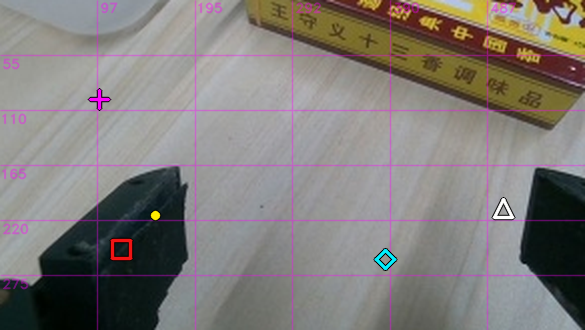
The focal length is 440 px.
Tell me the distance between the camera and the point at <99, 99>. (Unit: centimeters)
Approx. 15.8 cm.

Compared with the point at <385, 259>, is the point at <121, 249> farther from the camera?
No.

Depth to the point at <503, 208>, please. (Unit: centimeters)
Approx. 13.4 cm.

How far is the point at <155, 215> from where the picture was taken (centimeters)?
Approx. 7.9 cm.

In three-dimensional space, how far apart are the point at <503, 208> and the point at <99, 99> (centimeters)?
Approx. 14.3 cm.

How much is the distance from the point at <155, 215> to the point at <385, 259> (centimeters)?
Approx. 7.4 cm.

